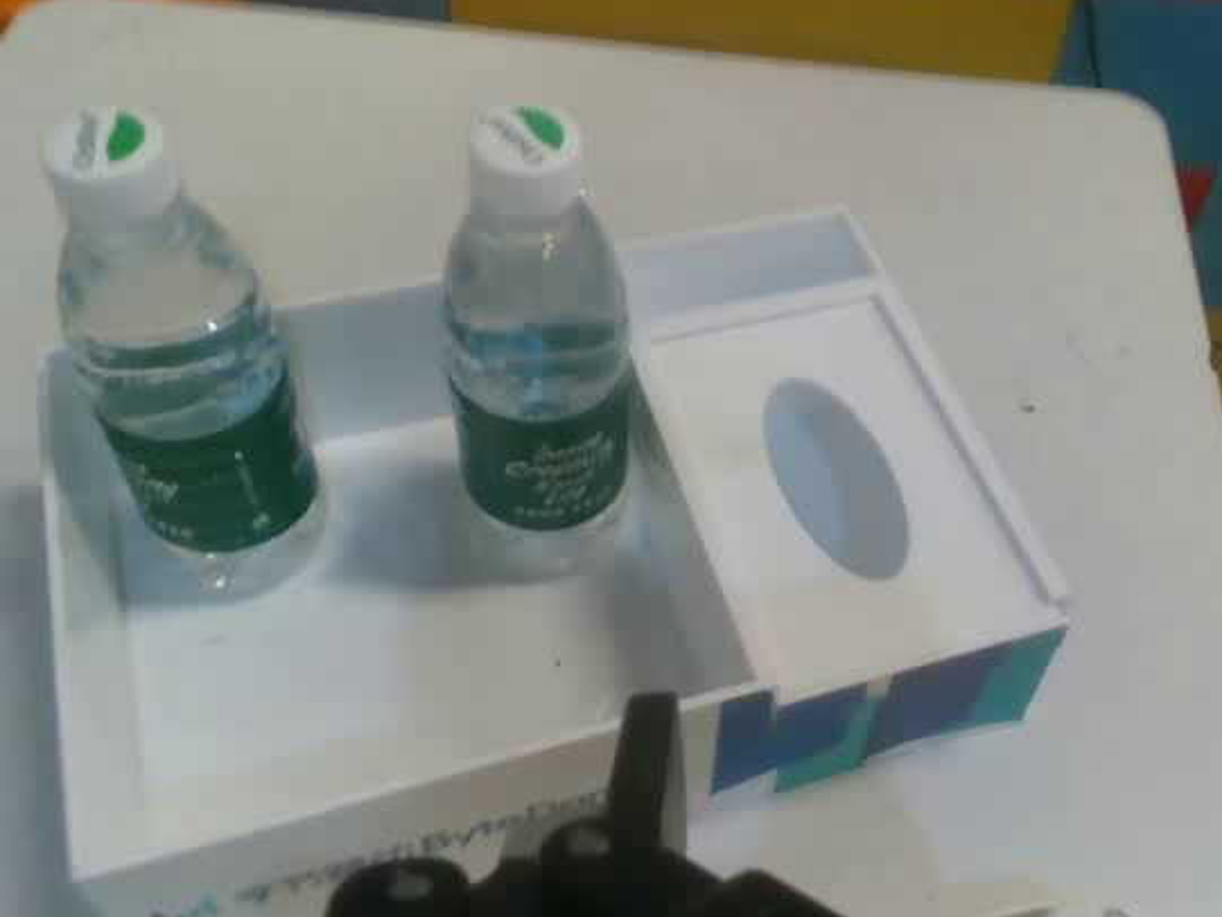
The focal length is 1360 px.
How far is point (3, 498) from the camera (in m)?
0.517
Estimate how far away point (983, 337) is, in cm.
61.2
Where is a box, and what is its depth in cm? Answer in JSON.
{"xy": [825, 565], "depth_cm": 44.0}
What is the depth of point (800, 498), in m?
0.458
